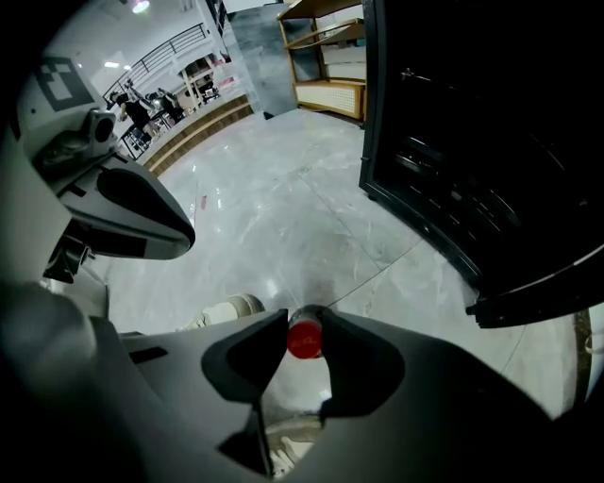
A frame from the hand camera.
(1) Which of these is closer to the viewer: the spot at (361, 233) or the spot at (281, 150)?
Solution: The spot at (361, 233).
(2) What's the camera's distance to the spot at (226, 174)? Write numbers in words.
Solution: Fifty-six centimetres.
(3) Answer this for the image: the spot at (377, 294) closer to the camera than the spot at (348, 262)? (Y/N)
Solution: Y.
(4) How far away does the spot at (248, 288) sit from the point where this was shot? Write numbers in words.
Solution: Thirty centimetres.
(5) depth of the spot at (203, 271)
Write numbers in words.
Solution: Thirty-five centimetres.
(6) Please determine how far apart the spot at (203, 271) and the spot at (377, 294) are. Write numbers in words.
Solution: Forty-three centimetres.
